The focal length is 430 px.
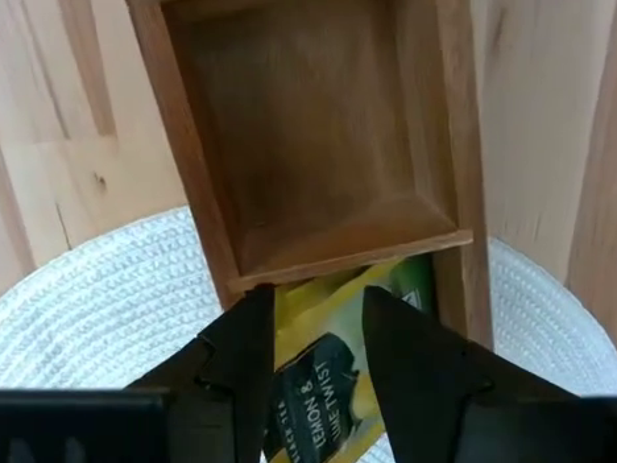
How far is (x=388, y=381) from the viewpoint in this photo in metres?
0.089

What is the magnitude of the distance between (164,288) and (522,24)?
166mm

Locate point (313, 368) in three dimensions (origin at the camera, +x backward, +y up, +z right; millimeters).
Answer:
(-125, -40, 1)

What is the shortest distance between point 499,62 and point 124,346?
0.187 metres

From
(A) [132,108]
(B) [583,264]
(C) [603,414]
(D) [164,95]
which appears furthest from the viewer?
(B) [583,264]

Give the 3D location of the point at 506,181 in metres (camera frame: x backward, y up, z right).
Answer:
(-0.171, 0.020, 0.078)

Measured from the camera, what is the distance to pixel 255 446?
0.076 metres

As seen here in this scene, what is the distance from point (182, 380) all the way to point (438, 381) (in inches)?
1.55

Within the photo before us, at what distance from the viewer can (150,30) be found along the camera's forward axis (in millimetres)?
99

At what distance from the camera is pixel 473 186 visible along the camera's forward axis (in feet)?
0.389

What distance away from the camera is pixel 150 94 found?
0.491 feet

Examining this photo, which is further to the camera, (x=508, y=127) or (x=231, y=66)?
(x=508, y=127)

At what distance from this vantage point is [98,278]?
0.170 m

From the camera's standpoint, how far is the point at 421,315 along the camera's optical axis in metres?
0.088

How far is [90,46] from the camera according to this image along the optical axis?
0.143 m

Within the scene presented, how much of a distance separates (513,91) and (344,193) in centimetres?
7.2

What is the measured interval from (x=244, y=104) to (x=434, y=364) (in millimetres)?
110

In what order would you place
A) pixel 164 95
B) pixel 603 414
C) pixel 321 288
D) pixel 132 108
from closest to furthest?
pixel 603 414
pixel 164 95
pixel 321 288
pixel 132 108

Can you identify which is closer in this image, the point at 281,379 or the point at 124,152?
the point at 281,379

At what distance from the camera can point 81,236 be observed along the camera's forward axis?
16.6 cm

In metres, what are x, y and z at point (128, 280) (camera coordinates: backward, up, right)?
(-0.171, -0.020, -0.074)

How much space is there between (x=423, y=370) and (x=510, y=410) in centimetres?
2.2

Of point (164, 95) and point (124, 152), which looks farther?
point (124, 152)
